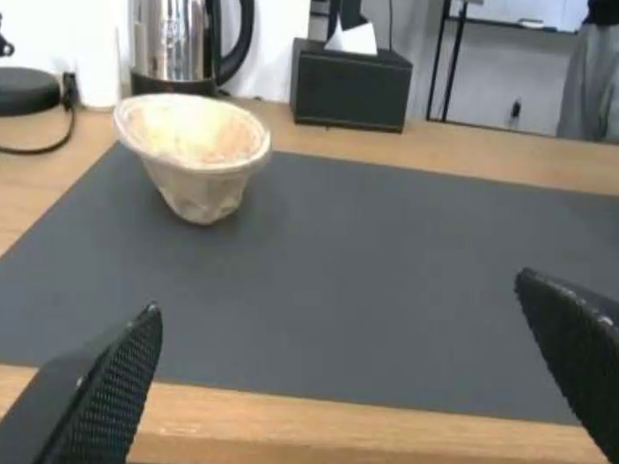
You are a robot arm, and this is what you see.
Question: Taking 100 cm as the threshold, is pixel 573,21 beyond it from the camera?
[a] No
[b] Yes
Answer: b

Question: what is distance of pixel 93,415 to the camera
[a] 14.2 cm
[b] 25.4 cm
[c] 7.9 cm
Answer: c

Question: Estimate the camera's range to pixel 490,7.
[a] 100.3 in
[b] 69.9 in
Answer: a

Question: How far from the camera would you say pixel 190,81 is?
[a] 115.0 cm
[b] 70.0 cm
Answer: b

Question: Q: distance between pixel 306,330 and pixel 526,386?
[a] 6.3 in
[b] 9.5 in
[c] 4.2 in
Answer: a

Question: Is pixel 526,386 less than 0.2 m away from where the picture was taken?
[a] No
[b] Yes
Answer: a

